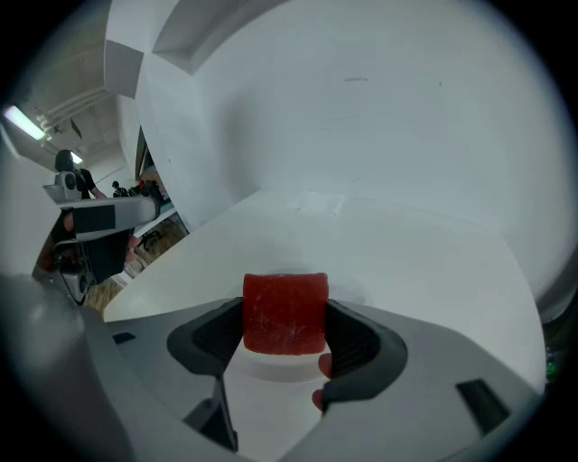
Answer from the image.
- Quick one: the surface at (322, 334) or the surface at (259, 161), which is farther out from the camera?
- the surface at (259, 161)
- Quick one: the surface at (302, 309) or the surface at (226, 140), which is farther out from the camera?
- the surface at (226, 140)
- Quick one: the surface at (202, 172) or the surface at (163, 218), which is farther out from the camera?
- the surface at (163, 218)
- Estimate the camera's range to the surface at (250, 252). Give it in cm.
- 24 cm
